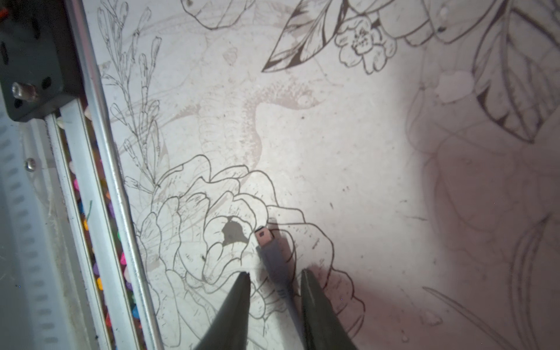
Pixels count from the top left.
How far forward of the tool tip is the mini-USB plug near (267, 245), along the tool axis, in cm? Roughly 0.9 centimetres.
